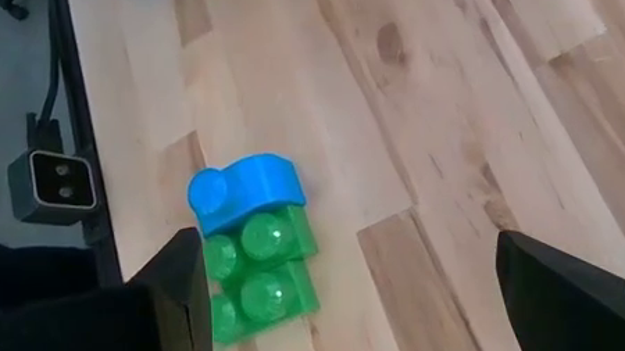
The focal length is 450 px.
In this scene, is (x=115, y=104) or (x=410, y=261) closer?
(x=410, y=261)

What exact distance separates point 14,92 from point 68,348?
2175 millimetres

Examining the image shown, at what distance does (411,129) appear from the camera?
267mm

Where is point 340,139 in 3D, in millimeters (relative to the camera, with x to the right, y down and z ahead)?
(19, -23, 288)

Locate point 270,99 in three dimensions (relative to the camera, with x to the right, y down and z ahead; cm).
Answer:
(-2.8, -5.3, 31.9)

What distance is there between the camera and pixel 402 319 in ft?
0.82

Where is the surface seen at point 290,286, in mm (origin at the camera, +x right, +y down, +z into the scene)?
(-11, 62, 258)

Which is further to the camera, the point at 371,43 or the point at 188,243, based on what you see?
the point at 371,43

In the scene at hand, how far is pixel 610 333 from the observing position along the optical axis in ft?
0.20

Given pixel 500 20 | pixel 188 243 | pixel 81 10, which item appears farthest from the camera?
pixel 81 10

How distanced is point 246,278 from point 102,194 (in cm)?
17.0

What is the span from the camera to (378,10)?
0.957 feet

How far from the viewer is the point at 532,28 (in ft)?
0.80

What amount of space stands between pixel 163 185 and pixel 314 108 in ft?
0.43

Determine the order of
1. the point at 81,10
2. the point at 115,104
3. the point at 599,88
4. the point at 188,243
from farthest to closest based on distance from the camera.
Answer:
1. the point at 81,10
2. the point at 115,104
3. the point at 599,88
4. the point at 188,243

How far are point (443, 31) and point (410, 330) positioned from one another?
0.18m

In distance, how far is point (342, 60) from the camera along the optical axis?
298mm

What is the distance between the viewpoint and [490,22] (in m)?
0.26

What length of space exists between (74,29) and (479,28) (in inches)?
14.19

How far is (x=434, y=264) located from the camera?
0.814ft

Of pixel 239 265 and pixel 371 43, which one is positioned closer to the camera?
pixel 239 265

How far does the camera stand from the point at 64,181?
0.35 m

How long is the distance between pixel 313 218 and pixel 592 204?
0.524 feet
